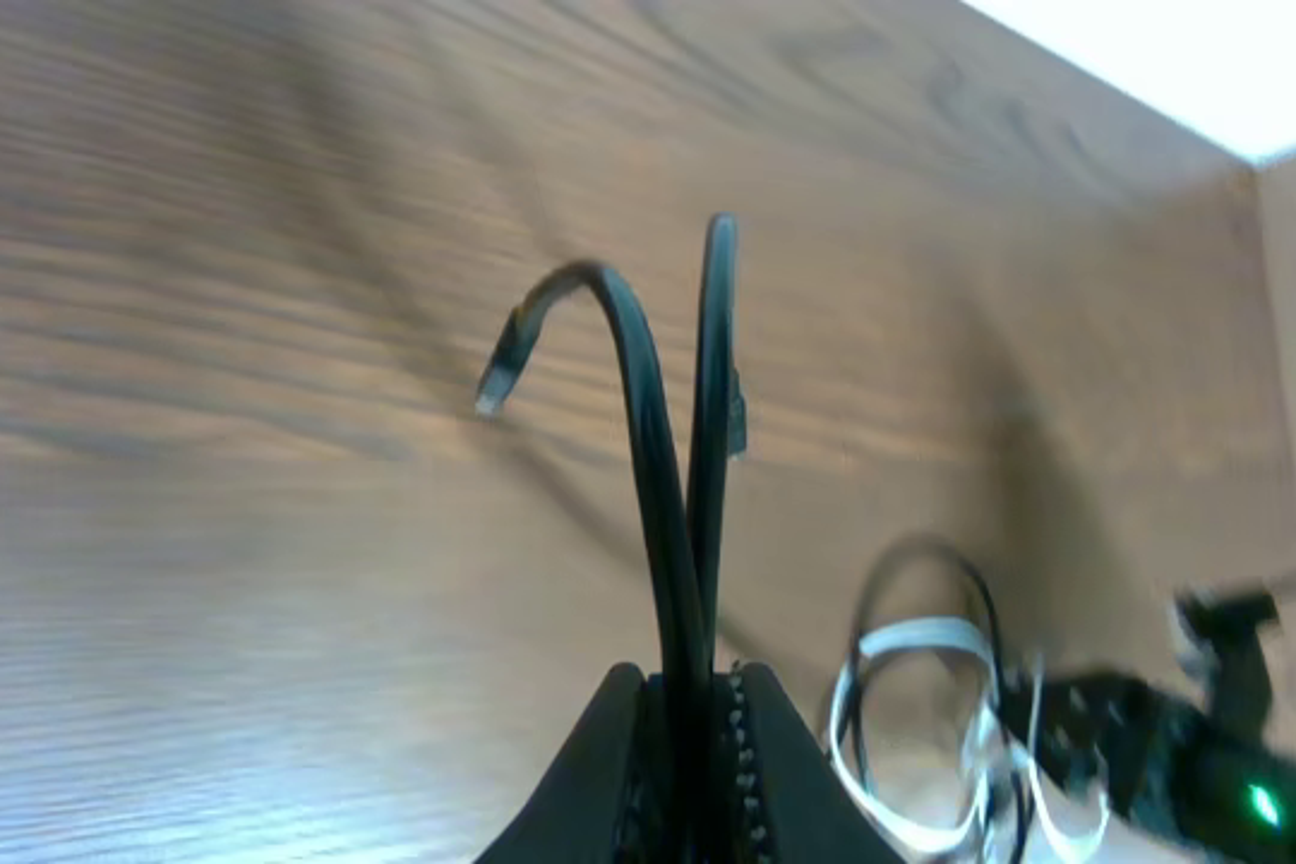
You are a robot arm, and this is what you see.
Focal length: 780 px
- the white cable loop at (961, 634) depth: 49.1 cm.
